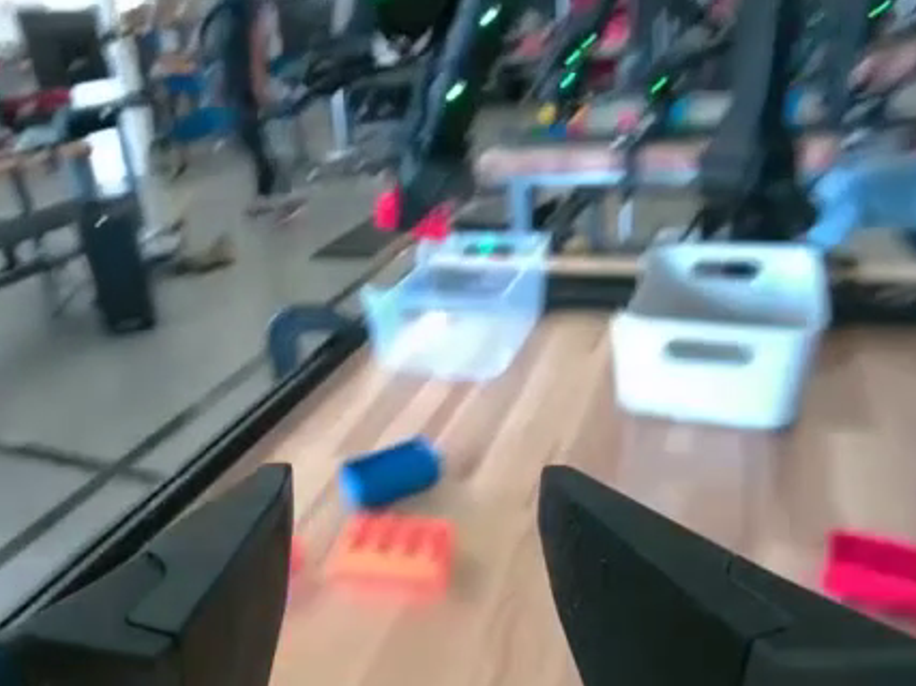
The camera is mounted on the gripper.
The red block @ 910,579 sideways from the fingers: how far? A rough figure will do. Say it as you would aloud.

right: twenty-six centimetres

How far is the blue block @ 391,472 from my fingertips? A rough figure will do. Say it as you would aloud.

thirty-six centimetres

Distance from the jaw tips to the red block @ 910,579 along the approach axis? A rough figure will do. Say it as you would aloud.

nineteen centimetres

